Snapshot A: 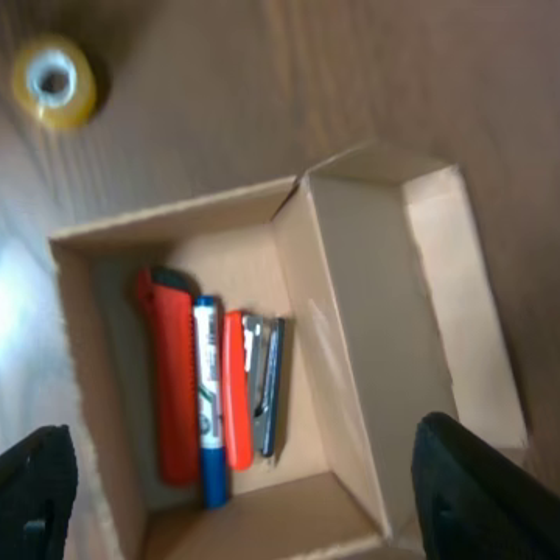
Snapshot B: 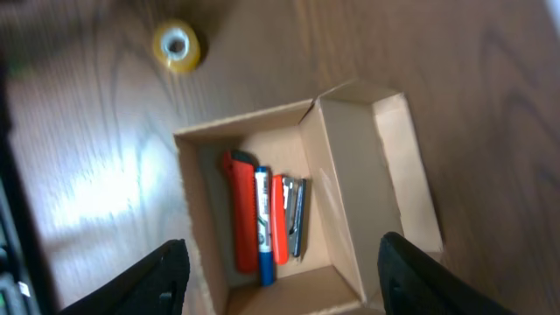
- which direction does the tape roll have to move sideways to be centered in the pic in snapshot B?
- right
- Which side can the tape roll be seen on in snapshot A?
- left
